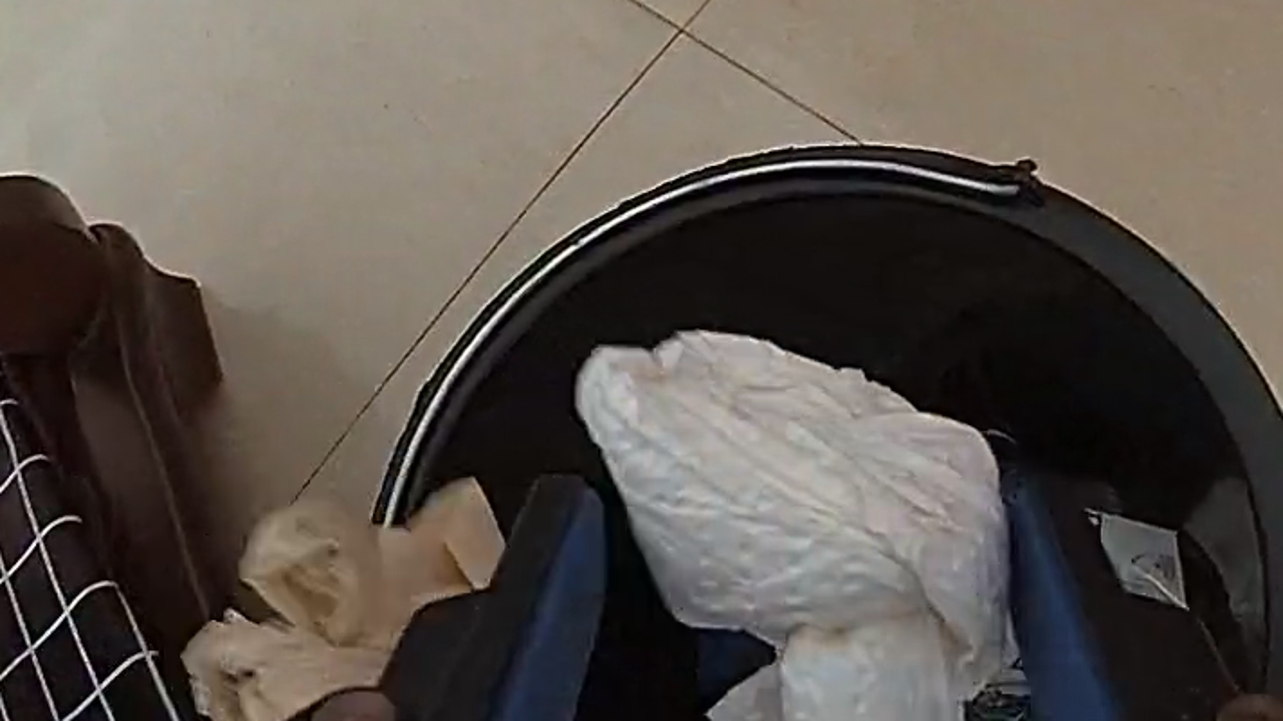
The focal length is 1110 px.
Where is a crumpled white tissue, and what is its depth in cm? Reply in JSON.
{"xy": [818, 530], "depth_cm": 9.8}
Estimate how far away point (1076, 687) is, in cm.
8.8
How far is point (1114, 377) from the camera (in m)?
0.288
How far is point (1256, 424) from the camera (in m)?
0.230
